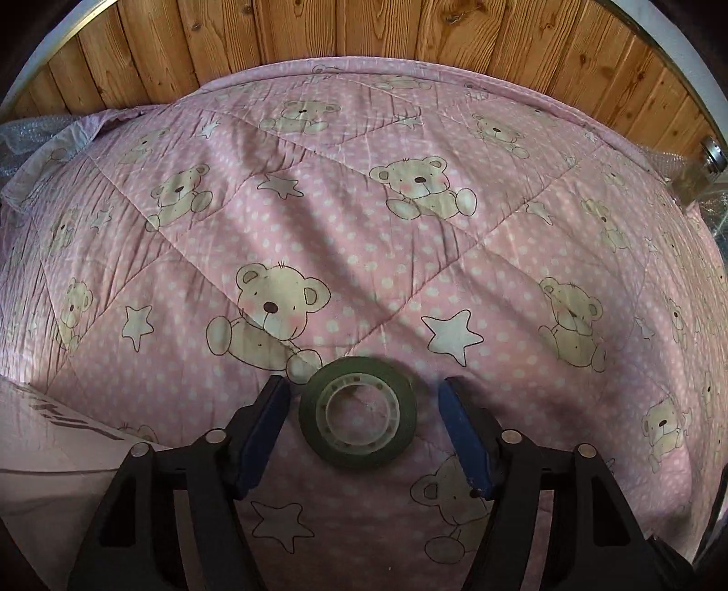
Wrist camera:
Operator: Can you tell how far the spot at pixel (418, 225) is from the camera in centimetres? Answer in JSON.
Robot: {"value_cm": 15.0}
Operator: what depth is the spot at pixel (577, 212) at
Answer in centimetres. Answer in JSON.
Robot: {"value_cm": 16.8}
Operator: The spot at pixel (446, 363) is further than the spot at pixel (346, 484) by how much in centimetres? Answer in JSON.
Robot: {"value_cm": 2.1}
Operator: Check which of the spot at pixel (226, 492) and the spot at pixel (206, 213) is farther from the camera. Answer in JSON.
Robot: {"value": "spot at pixel (206, 213)"}
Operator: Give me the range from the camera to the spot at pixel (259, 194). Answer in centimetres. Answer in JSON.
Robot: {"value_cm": 15.5}
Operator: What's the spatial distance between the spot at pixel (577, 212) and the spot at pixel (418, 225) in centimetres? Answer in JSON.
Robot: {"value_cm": 14.7}
